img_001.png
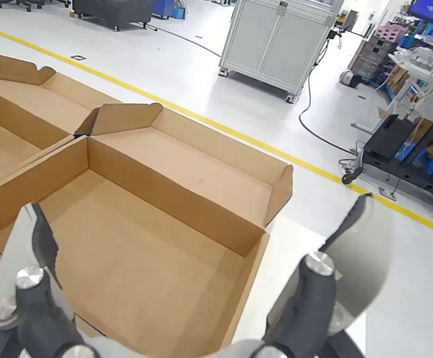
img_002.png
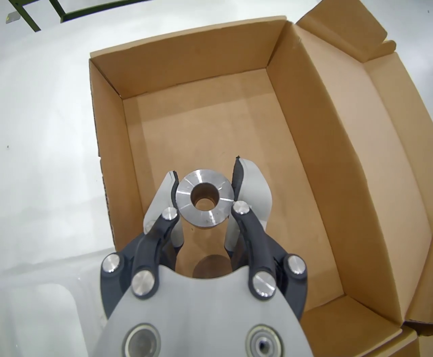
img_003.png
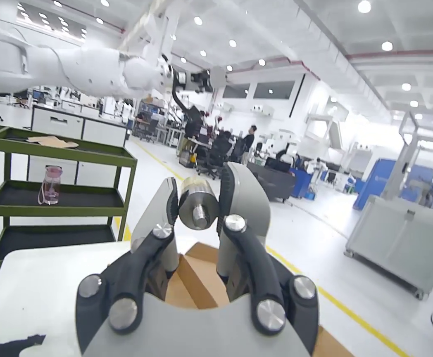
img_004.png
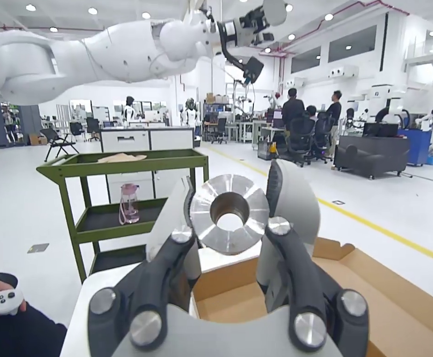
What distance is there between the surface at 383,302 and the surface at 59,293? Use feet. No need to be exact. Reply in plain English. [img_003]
The distance separating the surface at 383,302 and the surface at 59,293 is roughly 8 feet.
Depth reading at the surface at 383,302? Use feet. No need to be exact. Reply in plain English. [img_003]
The camera's distance to the surface at 383,302 comes out to 6 feet.
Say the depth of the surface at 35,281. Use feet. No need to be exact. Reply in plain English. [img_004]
The distance from the camera to the surface at 35,281 is 5 feet.
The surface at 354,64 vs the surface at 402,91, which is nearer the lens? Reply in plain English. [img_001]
Of the surface at 402,91 and the surface at 354,64, the one nearer the lens is the surface at 402,91.
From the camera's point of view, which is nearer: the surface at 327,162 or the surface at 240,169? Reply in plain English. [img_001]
Looking at the surface at 327,162 and the surface at 240,169, the camera sits closer to the surface at 240,169.
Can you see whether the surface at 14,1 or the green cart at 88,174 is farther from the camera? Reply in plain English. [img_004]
Depth comparison of the surface at 14,1 and the green cart at 88,174: the farther is the surface at 14,1.
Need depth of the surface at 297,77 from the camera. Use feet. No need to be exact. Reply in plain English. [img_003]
The estimated depth of the surface at 297,77 from the camera is 19 feet.
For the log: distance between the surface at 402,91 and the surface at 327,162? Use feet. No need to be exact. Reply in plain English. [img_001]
Between the surface at 402,91 and the surface at 327,162, the distance is 4 feet.
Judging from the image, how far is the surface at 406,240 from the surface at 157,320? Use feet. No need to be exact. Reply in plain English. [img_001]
The straight-line distance between the surface at 406,240 and the surface at 157,320 is 6 feet.
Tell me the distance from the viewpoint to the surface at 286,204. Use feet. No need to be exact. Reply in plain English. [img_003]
The surface at 286,204 appears at a camera distance of 13 feet.
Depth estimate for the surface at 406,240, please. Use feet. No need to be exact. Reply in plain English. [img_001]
From where the picture was taken, the surface at 406,240 is about 5 feet away.
